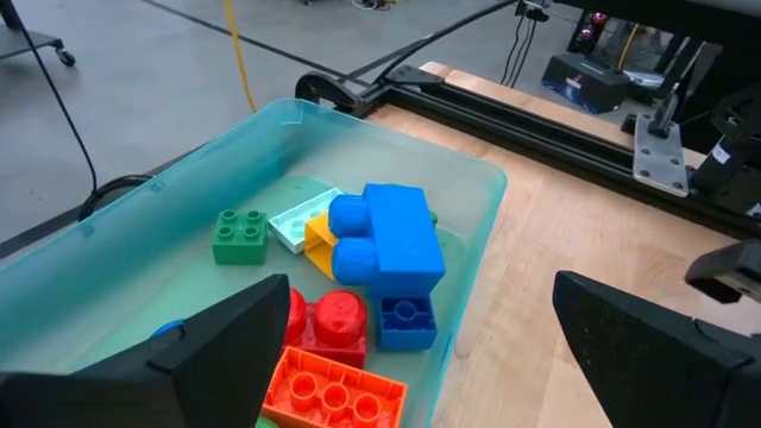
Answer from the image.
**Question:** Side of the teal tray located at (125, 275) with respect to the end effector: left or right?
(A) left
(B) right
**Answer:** (A)

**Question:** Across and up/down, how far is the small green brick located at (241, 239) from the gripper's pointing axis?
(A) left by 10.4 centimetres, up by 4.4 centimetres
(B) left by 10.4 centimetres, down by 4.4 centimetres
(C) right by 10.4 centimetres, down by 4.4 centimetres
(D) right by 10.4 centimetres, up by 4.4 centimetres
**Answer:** (B)

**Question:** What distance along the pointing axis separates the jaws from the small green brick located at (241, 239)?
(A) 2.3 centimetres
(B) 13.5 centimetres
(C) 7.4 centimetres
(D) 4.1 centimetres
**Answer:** (B)

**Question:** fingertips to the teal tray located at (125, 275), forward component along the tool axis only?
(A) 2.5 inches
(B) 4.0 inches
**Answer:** (B)

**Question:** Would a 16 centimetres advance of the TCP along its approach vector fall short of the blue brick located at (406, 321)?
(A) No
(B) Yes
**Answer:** (A)

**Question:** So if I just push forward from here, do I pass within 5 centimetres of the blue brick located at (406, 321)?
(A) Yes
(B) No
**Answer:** (B)

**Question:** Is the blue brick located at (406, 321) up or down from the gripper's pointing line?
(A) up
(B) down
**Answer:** (B)

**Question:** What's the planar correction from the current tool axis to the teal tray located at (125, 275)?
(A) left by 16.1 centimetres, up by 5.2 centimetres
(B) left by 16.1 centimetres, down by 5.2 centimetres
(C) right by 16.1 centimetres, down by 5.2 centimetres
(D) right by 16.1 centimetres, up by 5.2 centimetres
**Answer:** (B)

